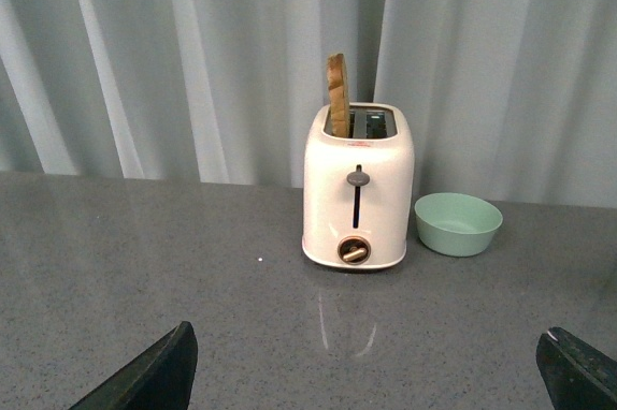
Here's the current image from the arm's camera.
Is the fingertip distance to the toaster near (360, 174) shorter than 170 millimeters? No
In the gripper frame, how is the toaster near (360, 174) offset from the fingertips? 28 millimeters right / 86 millimeters down / 348 millimeters forward
